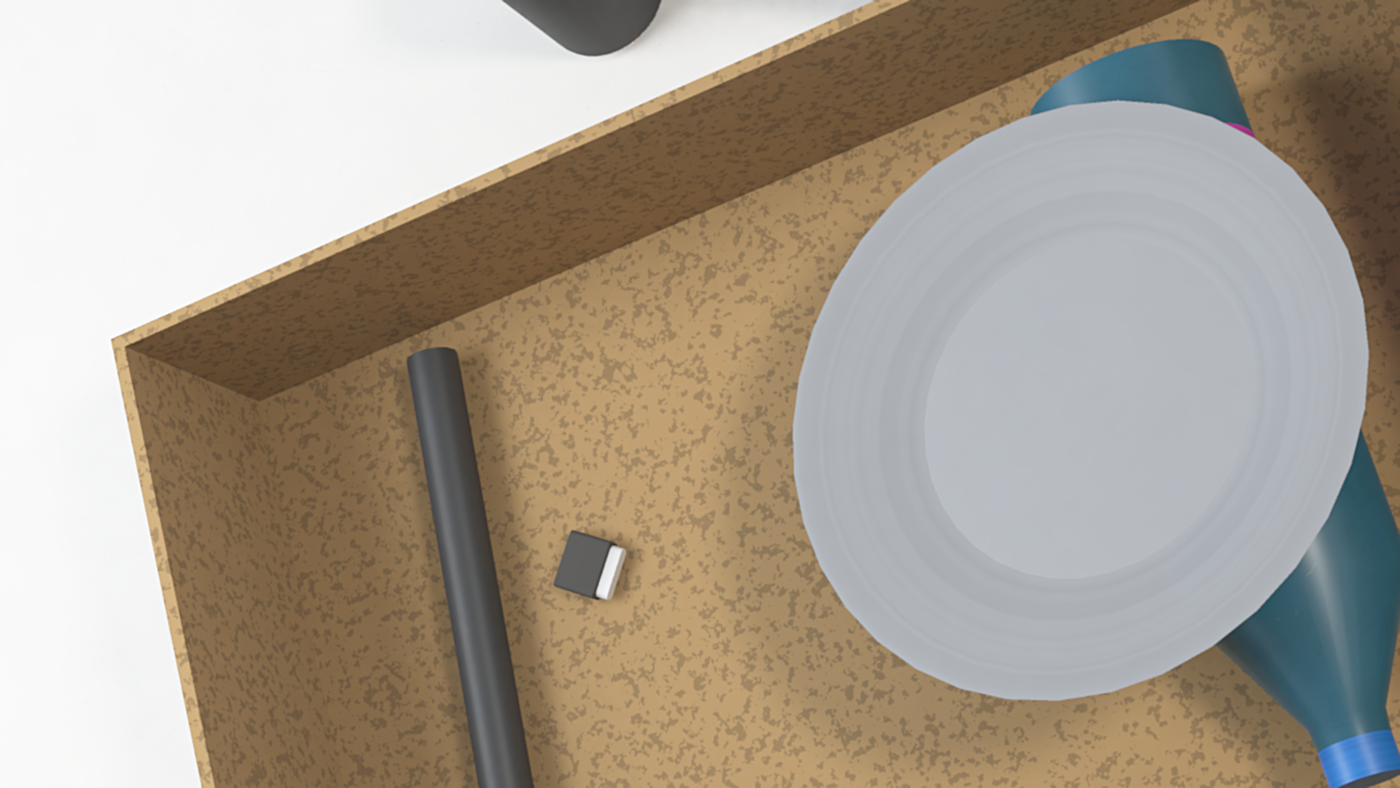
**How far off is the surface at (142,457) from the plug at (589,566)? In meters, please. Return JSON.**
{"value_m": 0.210}

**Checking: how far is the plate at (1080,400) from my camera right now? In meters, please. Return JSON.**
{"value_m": 1.130}

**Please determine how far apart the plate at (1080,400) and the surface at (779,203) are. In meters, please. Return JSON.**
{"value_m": 0.232}

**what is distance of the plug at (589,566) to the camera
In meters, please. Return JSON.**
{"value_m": 1.295}

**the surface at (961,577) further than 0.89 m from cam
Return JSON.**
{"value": true}

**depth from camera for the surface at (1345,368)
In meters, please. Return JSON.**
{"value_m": 1.057}

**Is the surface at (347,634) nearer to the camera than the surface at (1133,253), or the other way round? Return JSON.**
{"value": "surface at (1133,253)"}

